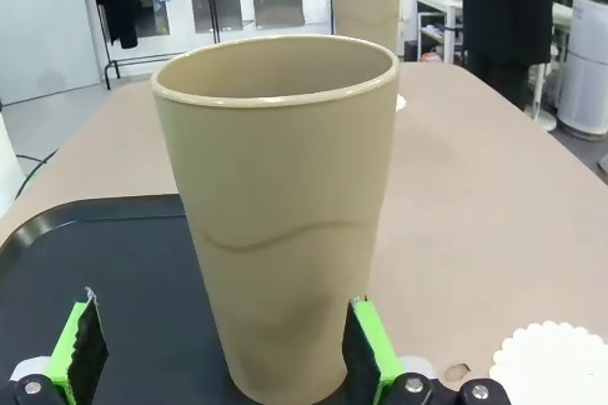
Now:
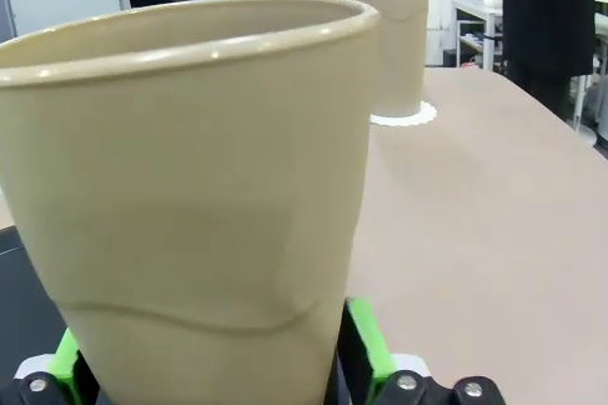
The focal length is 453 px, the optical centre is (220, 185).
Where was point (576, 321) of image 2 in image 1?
[527, 255]
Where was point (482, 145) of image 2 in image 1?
[446, 128]
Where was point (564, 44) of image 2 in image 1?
[523, 35]
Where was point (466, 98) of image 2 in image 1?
[431, 89]
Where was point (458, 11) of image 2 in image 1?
[419, 4]
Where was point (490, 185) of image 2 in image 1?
[454, 160]
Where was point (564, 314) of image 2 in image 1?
[518, 250]
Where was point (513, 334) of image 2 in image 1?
[480, 263]
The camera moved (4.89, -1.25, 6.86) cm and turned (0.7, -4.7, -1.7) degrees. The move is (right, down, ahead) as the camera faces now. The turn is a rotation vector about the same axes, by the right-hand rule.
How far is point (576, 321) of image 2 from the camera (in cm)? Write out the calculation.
Match in image 1: (527, 255)
Lens distortion: too large to triangulate
Depth by eye ≈ 17.8 cm
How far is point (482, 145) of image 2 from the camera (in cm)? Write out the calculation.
Match in image 1: (446, 128)
Lens distortion: too large to triangulate
Depth by eye ≈ 36.8 cm
